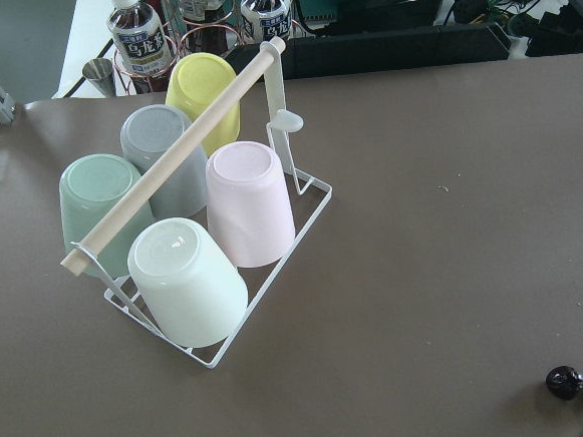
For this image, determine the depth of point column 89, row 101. approximately 61 cm
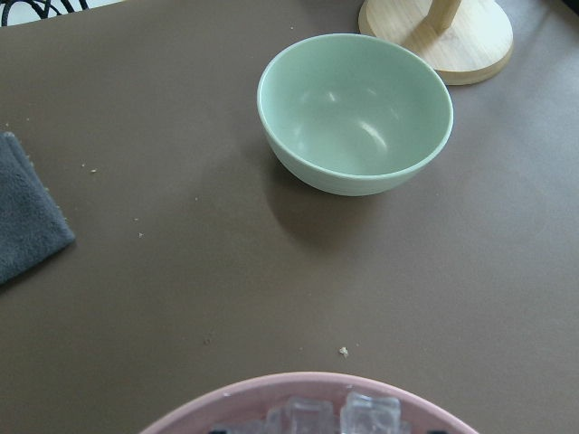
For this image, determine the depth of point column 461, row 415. approximately 25 cm
